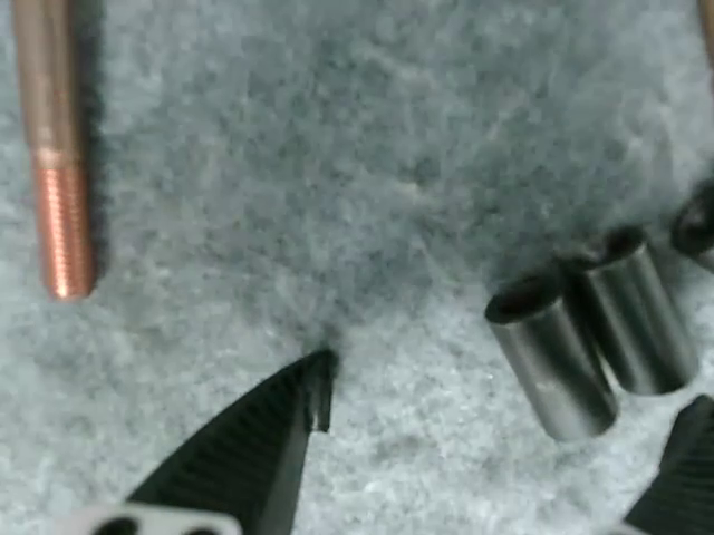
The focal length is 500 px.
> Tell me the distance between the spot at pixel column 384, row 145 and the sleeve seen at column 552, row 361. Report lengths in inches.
Somewhere around 2.2 inches.
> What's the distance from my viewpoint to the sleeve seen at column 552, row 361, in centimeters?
It's 10.2 centimeters away.
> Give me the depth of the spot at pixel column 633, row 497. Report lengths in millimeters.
I'd say 129 millimeters.
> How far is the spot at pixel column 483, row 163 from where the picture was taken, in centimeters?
Somewhere near 10.2 centimeters.
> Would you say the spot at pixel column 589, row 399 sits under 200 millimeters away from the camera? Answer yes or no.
Yes.
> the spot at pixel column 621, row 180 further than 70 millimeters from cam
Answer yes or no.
Yes.
